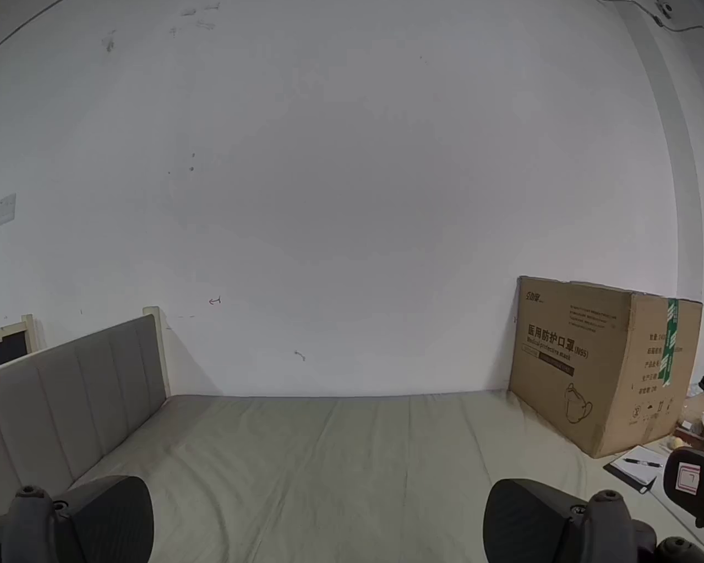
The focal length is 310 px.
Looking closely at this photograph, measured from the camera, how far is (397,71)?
3.793 feet

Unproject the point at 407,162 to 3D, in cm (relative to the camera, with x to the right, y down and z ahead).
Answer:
(22.0, -47.3, 118.1)

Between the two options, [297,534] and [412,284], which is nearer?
[297,534]

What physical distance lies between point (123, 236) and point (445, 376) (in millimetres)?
1510

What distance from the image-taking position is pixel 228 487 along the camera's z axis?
0.59m

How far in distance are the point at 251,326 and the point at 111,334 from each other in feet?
1.76

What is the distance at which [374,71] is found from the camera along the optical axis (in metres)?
1.15

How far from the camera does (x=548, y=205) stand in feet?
4.01

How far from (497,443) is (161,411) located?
119.2cm

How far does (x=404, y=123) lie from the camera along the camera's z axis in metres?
1.17

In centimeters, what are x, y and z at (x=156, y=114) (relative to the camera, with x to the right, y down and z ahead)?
(-82.3, -78.0, 109.3)

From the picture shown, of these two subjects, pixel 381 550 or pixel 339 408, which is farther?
pixel 339 408

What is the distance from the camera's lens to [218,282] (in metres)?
1.16

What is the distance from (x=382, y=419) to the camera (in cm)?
98.6

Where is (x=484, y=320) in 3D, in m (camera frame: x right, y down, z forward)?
(0.559, 0.146, 1.242)

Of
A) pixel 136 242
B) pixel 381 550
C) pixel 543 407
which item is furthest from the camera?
pixel 136 242

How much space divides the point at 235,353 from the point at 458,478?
93.4 cm

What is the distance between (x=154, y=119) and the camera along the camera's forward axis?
1.09 metres

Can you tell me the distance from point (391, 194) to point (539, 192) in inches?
26.74

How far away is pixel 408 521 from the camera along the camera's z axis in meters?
0.51

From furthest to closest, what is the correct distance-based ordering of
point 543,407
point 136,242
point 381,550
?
point 136,242, point 543,407, point 381,550

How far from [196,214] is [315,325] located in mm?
651

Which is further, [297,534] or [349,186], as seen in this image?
[349,186]
